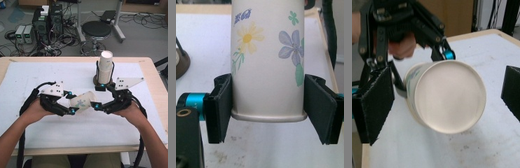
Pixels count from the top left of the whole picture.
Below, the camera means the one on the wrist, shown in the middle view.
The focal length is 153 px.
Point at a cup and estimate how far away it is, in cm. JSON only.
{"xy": [267, 59], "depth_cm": 9.3}
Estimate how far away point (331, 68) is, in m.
0.31
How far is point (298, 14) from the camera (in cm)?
9.7
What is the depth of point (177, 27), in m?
0.44
